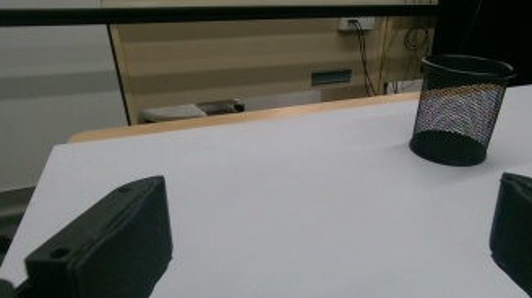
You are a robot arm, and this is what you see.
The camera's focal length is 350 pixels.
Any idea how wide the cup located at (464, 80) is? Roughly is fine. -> 0.08 m
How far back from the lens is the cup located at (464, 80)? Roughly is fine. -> 0.33 m
